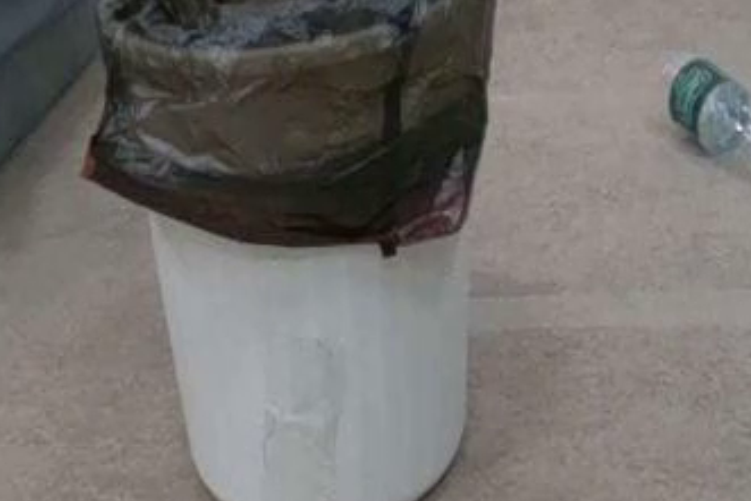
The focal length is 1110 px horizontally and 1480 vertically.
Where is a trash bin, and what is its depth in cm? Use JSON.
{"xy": [300, 48], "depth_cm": 56.3}
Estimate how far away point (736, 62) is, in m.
1.144
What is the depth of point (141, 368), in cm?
82.3
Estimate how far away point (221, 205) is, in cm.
59.0
